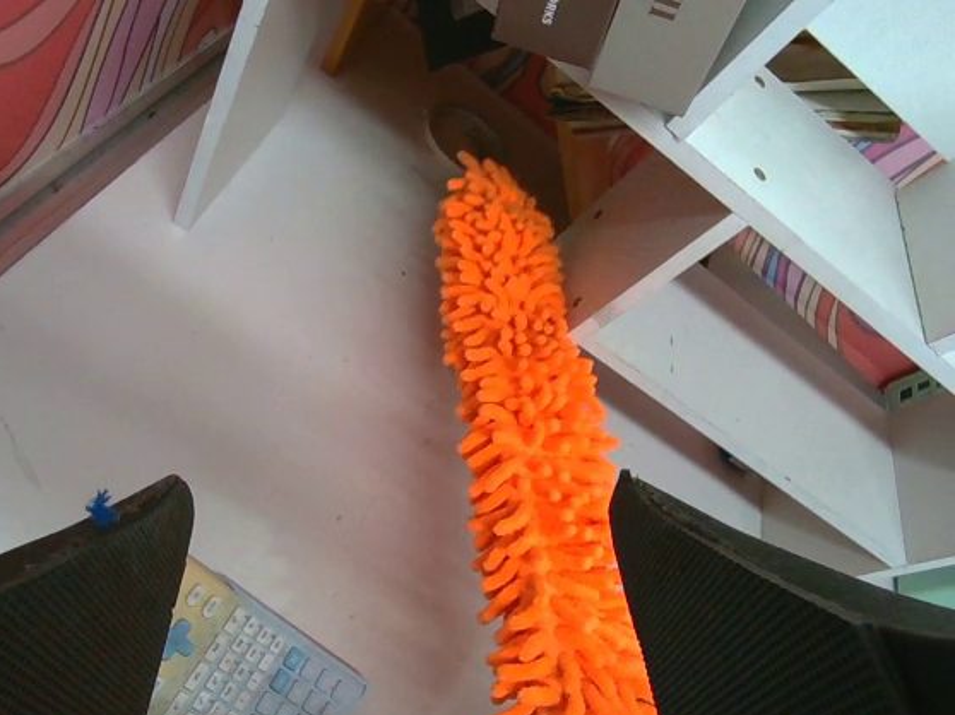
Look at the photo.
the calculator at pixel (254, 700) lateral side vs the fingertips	left
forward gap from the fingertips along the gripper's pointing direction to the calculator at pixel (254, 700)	2 cm
